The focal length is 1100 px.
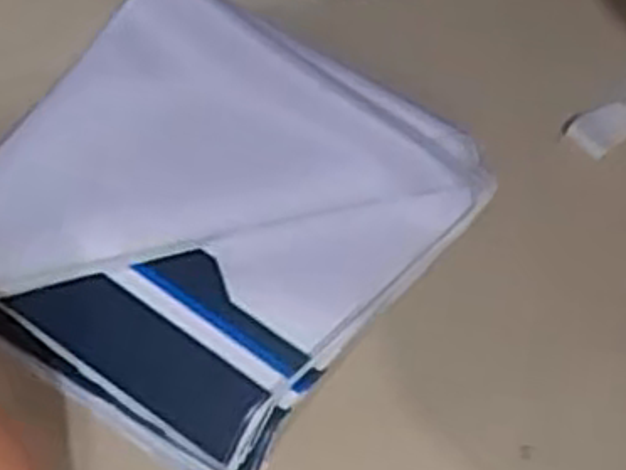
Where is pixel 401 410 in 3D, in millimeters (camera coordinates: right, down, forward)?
(46, 91, 574)

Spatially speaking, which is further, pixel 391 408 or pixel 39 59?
pixel 39 59

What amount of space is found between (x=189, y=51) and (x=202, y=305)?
0.14 meters

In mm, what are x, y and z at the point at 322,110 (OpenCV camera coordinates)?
(5, -67, 595)

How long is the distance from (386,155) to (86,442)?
0.701 ft

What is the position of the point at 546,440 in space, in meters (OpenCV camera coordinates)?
(0.118, 0.104, 0.556)

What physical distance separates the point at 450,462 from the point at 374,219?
130 millimetres

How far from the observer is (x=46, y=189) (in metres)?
0.58

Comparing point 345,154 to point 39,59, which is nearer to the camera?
point 345,154

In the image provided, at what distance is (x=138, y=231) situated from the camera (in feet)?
1.91

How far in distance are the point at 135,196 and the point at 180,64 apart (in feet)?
0.25

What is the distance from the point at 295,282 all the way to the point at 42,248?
132 mm

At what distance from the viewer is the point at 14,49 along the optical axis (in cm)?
65.2

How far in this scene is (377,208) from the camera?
1.903ft

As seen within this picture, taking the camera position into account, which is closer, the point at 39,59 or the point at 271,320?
the point at 271,320

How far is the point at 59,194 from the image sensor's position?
1.907ft

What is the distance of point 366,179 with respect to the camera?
1.919 ft

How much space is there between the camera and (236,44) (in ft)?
1.97

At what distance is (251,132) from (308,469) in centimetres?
18.0

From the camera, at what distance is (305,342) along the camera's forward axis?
1.851 feet

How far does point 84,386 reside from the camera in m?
0.57
